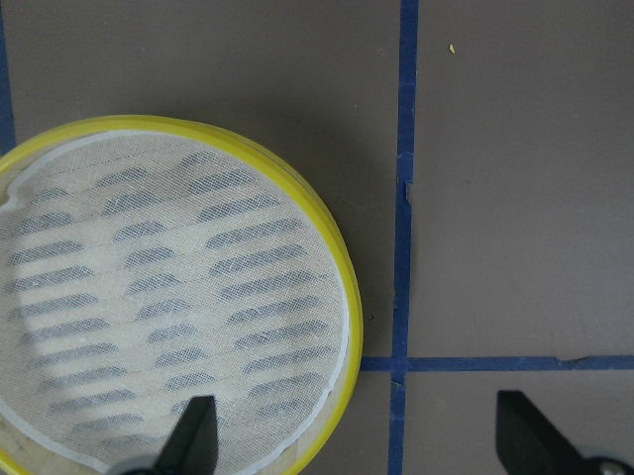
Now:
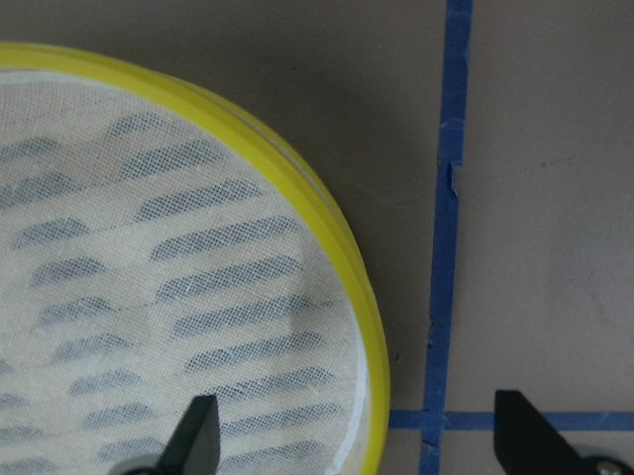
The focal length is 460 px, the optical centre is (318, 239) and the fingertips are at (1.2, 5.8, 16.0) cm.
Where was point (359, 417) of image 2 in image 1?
[344, 353]
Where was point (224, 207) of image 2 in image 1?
[255, 212]
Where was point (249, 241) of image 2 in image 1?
[271, 235]
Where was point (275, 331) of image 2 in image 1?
[288, 295]
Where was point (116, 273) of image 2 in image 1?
[182, 257]
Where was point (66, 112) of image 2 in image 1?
[154, 152]
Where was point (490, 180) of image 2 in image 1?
[433, 193]
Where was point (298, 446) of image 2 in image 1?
[304, 376]
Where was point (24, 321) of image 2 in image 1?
[119, 290]
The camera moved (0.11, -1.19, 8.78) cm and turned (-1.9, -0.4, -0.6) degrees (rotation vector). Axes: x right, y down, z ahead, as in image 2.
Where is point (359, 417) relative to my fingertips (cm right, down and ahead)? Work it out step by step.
Same point in image 1: (344, 353)
Lens distortion: small
Corrected for the turn = (344, 353) rotated by (1.9, 0.4, 0.6) degrees = (346, 337)
Shift in y = 337 − 417 = -80 px
Pixels from centre = 337 − 239 = 98 px
Depth = (focal length × move down − pixels from centre × move ahead) / shift = (460 × (-1.19) − 98 × 8.78) / (-80) = (-547.4 − 860.44) / (-80) = -1407.84 / (-80) = 17.6 cm
Right of the camera = (x − centre x) × depth / focal length = (359 − 318) × 17.6 / 460 = 1.6 cm
Down from the camera = (y − centre y) × depth / focal length = (417 − 239) × 17.6 / 460 = 6.8 cm
From the fingertips = (right, down, depth) − fingertips = (1.6, 6.8, 17.6) − (1.2, 5.8, 16.0) = (0.4, 1.0, 1.6) cm
Would the fingertips close on that exact spot? maybe
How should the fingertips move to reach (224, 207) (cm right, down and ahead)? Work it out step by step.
Same point in image 1: (255, 212)
Lens distortion: small
Corrected for the turn = (255, 212) rotated by (1.9, 0.4, 0.6) degrees = (258, 196)
Shift in x = 258 − 224 = 34 px
Pixels from centre = 258 − 318 = -60 px
Depth = (focal length × move right − pixels from centre × move ahead) / shift = (460 × 0.11 − (-60) × 8.78) / 34 = (50.6 − (-526.8)) / 34 = 577.4 / 34 = 17.0 cm
Right of the camera = (x − centre x) × depth / focal length = (224 − 318) × 17.0 / 460 = -3.5 cm
Down from the camera = (y − centre y) × depth / focal length = (207 − 239) × 17.0 / 460 = -1.2 cm
From the fingertips = (right, down, depth) − fingertips = (-3.5, -1.2, 17.0) − (1.2, 5.8, 16.0) = (-4.7, -7.0, 1.0) cm
Would the fingertips close on that exact spot? no
